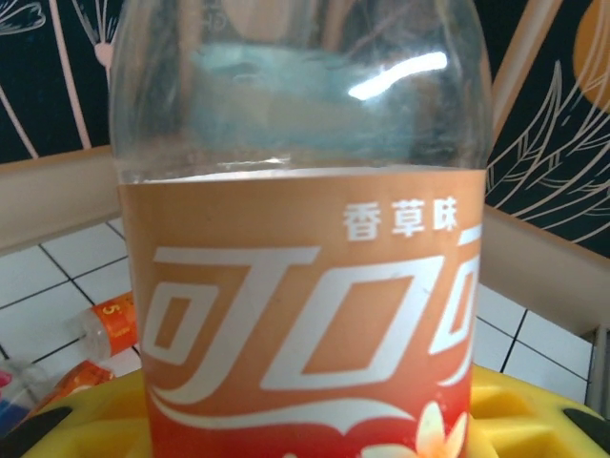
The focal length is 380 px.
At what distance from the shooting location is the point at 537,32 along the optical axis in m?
0.552

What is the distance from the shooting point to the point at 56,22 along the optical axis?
0.475 meters

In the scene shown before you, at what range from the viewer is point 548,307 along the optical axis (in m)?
0.661

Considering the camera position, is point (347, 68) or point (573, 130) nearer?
point (347, 68)

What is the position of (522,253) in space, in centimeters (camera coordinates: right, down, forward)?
(38.9, 3.9, 66.2)

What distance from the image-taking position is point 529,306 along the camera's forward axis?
680 millimetres

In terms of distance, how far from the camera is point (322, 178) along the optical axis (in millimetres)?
48

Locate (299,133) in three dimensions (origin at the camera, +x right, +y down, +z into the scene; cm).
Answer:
(-0.1, -1.8, 6.8)

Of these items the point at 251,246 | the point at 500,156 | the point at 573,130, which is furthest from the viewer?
the point at 500,156

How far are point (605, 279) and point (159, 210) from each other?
74.8cm

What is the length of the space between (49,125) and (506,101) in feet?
2.277

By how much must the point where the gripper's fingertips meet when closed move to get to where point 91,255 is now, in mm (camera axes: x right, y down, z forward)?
(-311, 1, 456)

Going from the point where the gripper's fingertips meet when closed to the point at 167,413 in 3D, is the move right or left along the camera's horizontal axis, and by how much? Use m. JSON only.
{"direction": "left", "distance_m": 0.022}

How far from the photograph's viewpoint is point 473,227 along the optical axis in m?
0.059

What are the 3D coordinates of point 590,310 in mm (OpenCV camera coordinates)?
(481, 133, 624)

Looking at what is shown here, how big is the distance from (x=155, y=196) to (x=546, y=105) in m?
0.682

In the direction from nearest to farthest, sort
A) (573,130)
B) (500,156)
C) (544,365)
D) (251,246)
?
1. (251,246)
2. (544,365)
3. (573,130)
4. (500,156)

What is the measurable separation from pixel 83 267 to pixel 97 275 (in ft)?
0.089

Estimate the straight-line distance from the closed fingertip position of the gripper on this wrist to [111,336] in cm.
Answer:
36.0

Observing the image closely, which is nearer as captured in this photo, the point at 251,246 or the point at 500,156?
the point at 251,246

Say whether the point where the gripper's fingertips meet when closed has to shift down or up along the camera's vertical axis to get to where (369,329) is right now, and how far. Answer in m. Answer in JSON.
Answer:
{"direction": "up", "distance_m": 0.021}

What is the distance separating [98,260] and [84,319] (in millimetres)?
171

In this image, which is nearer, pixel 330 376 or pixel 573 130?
pixel 330 376

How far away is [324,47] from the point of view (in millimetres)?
67

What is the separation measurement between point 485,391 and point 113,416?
69mm

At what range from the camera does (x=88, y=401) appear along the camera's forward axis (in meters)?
0.066

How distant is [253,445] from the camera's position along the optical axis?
0.051 m
